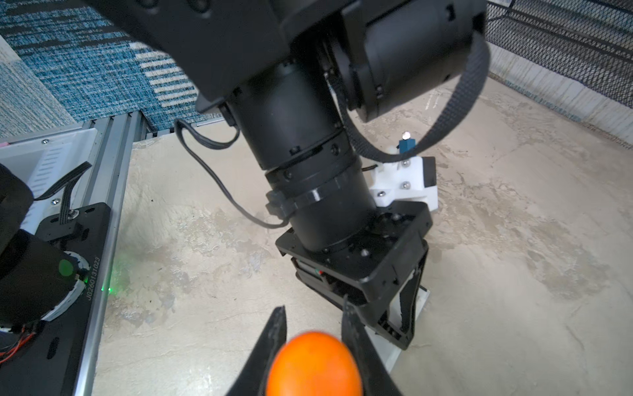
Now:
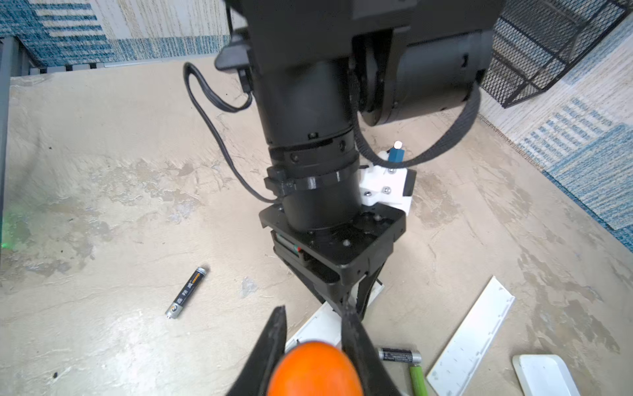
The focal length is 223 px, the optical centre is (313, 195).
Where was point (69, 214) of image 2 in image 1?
[159, 263]
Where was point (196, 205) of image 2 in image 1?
[267, 257]
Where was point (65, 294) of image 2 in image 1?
[148, 348]
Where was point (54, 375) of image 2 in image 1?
out of view
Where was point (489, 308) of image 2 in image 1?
out of view
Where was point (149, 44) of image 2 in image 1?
hidden
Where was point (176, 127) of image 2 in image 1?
[250, 176]
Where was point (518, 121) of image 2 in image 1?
out of view
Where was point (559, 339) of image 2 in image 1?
out of view
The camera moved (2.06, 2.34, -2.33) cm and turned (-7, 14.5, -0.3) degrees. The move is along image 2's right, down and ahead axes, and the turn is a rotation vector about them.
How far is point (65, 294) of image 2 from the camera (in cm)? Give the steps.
In image 1: (148, 348)
Lens distortion: small, but non-square pixels can throw off triangulation
Depth by eye: about 18.8 cm
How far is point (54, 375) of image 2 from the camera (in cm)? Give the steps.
In image 1: out of view, so can't triangulate
Depth by eye: about 16.3 cm
